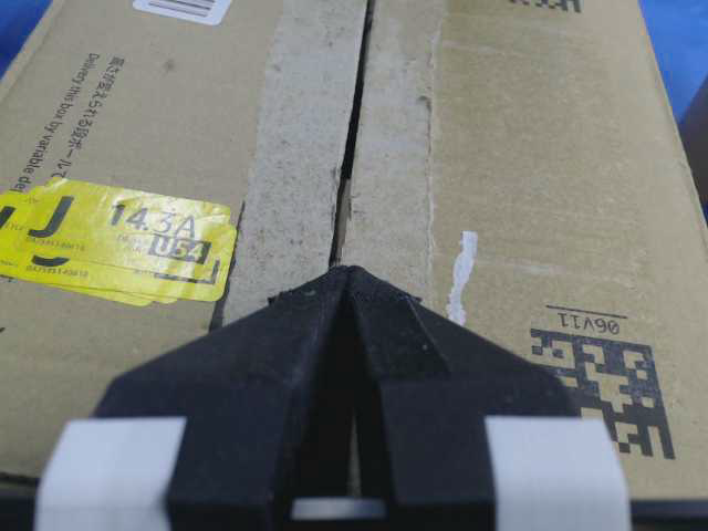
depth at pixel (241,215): 19.9 cm
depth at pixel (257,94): 23.3 cm
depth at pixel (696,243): 21.5 cm
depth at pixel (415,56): 25.8 cm
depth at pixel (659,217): 22.0 cm
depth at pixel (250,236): 19.4 cm
